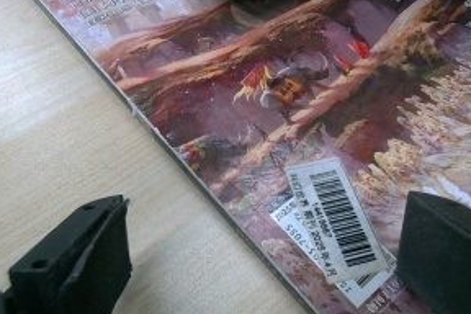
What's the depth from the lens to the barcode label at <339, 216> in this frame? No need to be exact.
Roughly 108 mm from the viewpoint.
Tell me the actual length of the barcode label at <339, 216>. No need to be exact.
39 mm end to end.
